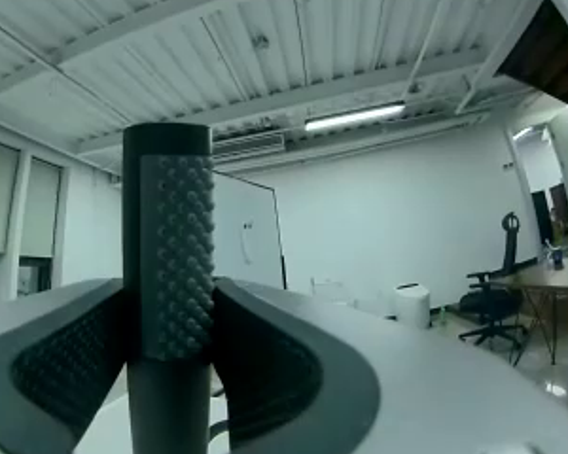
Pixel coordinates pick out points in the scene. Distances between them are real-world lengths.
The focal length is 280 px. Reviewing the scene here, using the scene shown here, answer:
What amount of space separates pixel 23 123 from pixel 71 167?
1.18 meters

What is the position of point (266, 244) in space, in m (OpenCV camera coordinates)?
(-0.136, 0.141, 2.336)

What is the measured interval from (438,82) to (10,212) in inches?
228.14

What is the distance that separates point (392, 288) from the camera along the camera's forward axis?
4423mm

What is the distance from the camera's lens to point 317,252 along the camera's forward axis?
458.0cm

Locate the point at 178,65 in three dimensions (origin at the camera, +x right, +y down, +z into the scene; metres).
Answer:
(-0.912, -1.502, 2.269)

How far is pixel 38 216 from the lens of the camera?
10.168ft

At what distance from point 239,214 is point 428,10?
8.134ft

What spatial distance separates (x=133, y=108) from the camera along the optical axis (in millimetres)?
2836

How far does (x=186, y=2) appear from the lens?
56.94 inches

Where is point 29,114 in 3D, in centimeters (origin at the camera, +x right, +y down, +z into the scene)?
(-302.3, -123.8, 235.5)

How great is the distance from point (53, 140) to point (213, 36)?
280.6 centimetres

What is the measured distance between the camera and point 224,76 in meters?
2.61

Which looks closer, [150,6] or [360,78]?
[150,6]

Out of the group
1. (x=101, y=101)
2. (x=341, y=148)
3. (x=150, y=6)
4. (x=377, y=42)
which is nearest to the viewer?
(x=150, y=6)

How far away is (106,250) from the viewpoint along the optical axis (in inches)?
169.54

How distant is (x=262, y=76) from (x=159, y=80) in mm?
1089

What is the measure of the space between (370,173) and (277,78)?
91.30 inches

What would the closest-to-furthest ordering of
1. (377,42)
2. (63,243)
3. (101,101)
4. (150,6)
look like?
1. (150,6)
2. (101,101)
3. (377,42)
4. (63,243)

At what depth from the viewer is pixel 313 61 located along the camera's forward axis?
8.803 feet

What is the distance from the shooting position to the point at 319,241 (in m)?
4.59

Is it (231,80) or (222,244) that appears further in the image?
(231,80)

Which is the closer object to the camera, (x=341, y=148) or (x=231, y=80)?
(x=231, y=80)
